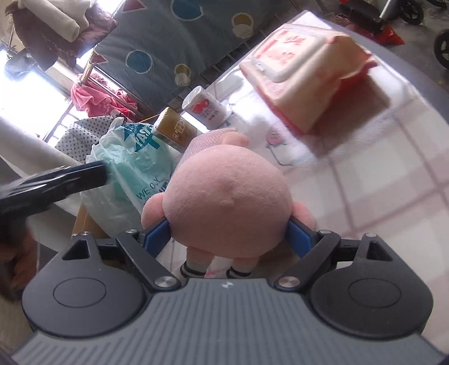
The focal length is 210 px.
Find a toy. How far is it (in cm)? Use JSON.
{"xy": [226, 203], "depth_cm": 10.5}
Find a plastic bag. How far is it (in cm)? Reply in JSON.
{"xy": [139, 159], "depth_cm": 28.2}
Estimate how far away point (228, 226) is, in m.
0.107
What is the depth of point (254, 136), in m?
0.257
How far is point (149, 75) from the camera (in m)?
1.505
